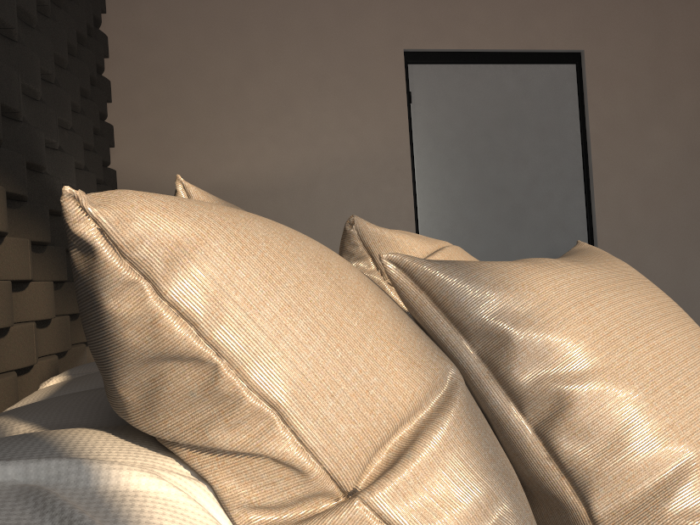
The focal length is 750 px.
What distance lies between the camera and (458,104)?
388 centimetres

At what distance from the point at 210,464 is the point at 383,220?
10.2ft

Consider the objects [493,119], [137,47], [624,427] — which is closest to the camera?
[624,427]

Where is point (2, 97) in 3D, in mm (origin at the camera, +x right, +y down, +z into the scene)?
(-779, -372, 1760)

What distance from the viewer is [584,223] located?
13.0 ft

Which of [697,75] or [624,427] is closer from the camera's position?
[624,427]

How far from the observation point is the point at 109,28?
3.59m

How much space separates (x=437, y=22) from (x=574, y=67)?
0.81 metres

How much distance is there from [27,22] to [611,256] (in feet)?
5.73

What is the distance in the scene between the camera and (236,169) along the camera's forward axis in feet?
12.0

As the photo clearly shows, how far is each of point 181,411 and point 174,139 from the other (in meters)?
3.11

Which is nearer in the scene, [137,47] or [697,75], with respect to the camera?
[137,47]

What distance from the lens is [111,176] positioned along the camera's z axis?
3.35 meters

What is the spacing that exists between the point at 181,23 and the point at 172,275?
3.29 m

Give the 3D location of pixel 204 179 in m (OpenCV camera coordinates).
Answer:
(-0.69, -0.40, 3.64)

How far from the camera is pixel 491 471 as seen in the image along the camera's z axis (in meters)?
0.72

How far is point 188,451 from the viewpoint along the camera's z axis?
70cm

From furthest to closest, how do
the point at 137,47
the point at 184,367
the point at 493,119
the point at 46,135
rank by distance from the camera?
the point at 493,119, the point at 137,47, the point at 46,135, the point at 184,367

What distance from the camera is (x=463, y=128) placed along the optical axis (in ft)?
12.7

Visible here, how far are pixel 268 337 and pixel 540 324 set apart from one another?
29cm

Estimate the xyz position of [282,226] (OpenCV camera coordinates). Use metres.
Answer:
(-0.07, -0.04, 0.75)

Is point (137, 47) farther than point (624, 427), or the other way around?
point (137, 47)

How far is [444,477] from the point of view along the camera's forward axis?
694mm
